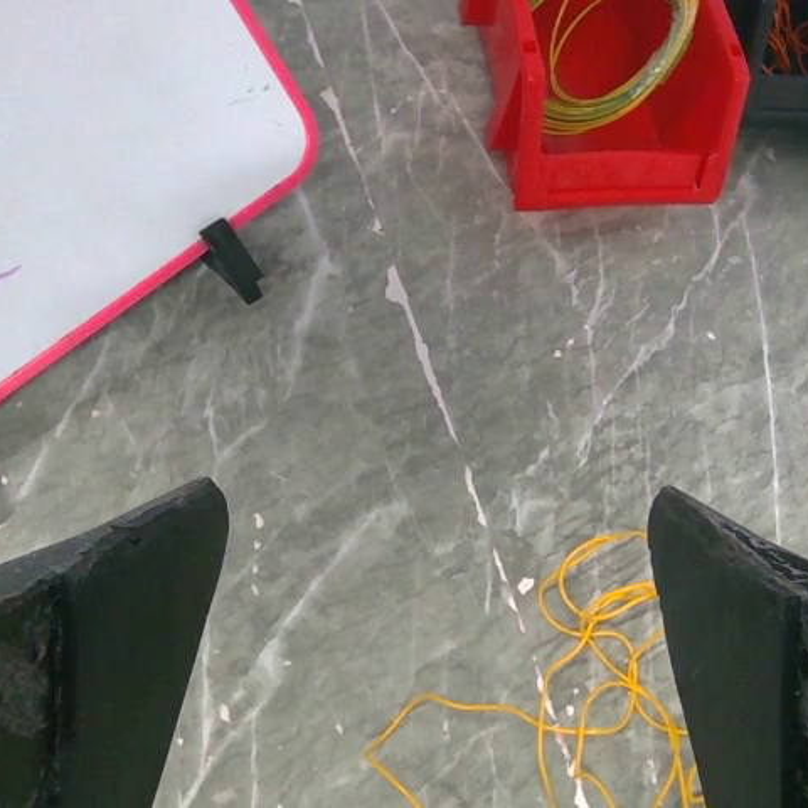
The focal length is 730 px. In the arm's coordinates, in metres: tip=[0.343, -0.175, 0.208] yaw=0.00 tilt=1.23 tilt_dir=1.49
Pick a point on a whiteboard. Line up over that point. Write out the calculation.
Whiteboard: pixel (7, 143)
Spot straight below the gripper: (360, 585)
Offset right in the picture: about -0.150 m
Offset up in the picture: about 0.152 m
Picture right, in the arm's axes = (cos(yaw), sin(yaw)) = (cos(0.00), sin(0.00)) = (1.000, 0.000)
Picture up, in the arm's axes = (-sin(yaw), cos(yaw)) = (0.000, 1.000)
Move = offset right * picture right + offset up * picture up = -0.150 * (1.000, 0.000) + 0.152 * (0.000, 1.000) = (-0.150, 0.152) m
Goal = tip + move = (0.343, -0.175) + (-0.150, 0.152) = (0.193, -0.023) m
Distance to move = sqrt((-0.150)^2 + 0.152^2) = 0.214 m
Lined up before moving (within 0.02 m)? 0.214 >= 0.02, so no
